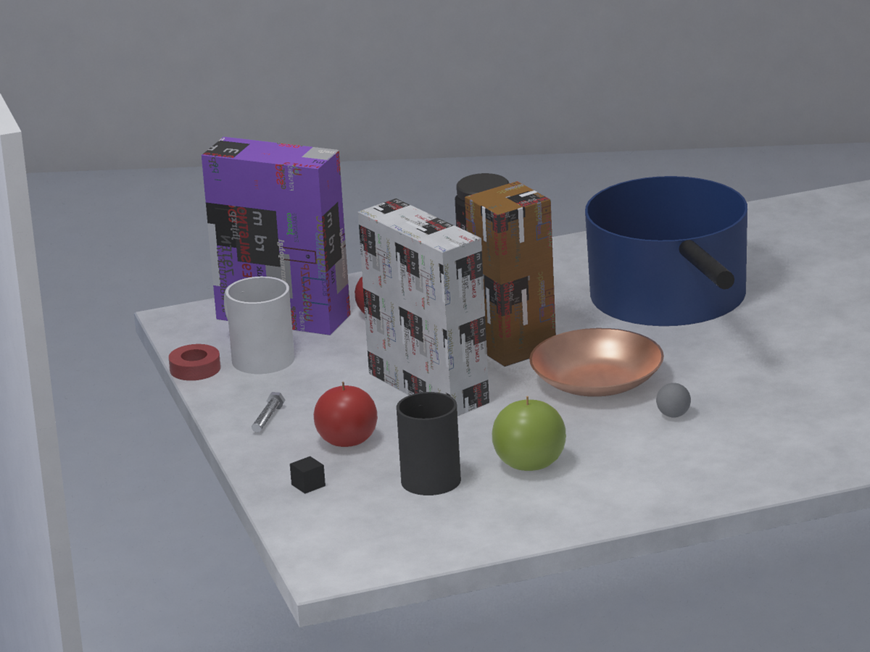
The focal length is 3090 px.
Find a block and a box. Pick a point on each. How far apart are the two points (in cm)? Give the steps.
Block: at (307, 474), depth: about 342.1 cm
Box: at (424, 303), depth: about 354.3 cm
Gap across the image: about 23.0 cm
Depth gap = 354.3 - 342.1 = 12.2 cm
Total distance = sqrt(gap across the image^2 + depth gap^2) = sqrt(23.0^2 + 12.2^2) = 26.0 cm
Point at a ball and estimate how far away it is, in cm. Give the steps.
Location: (673, 400)
Edges: (656, 399), (690, 399)
Span in the image = 690 - 656 = 34 px
Real span: about 3.9 cm
Distance from the camera = focal length * real span / span in the image = 3090 * 3.9 / 34 = 354.4 cm
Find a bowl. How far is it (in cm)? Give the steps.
Location: (597, 361)
Edges: (530, 362), (661, 362)
Span in the image = 661 - 530 = 131 px
Real span: about 15.4 cm
Distance from the camera = focal length * real span / span in the image = 3090 * 15.4 / 131 = 363.3 cm
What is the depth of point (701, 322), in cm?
376.7
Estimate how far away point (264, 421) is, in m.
3.569
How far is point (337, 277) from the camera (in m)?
3.786
